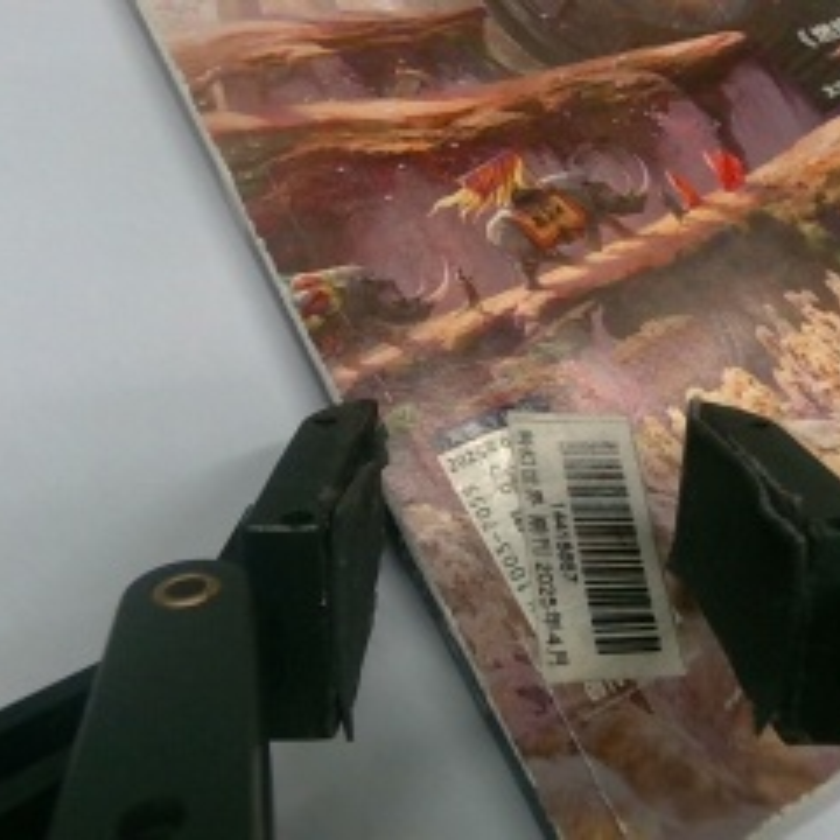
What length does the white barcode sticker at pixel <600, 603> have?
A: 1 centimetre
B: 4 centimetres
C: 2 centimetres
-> B
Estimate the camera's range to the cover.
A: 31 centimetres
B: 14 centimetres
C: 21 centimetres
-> B
